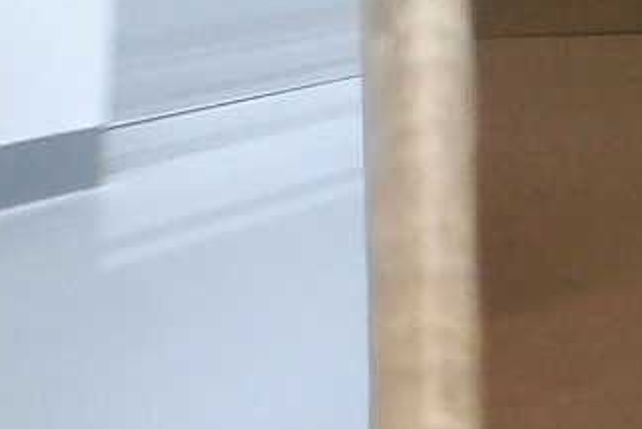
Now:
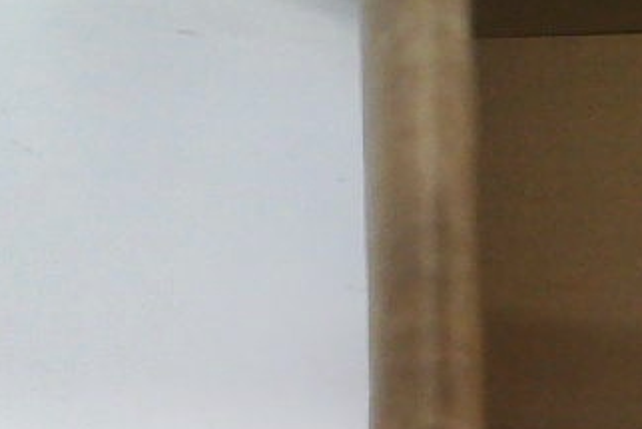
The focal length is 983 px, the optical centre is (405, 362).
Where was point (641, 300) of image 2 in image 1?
[636, 302]
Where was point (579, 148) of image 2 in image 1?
[575, 152]
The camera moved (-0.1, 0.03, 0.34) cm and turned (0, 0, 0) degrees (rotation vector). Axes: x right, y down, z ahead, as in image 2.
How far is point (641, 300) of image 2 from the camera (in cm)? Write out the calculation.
Same point in image 1: (636, 302)
Lens distortion: small
Without the rotation = (636, 302) rotated by (0, 0, 0) degrees = (636, 302)
Parallax in x = 636 − 641 = -5 px, too small to triangulate
Depth ≈ 31.5 cm
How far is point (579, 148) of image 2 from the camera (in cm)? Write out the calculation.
Same point in image 1: (575, 152)
Lens distortion: small
Without the rotation = (575, 152) rotated by (0, 0, 0) degrees = (575, 152)
Parallax in x = 575 − 579 = -4 px, too small to triangulate
Depth ≈ 32.2 cm
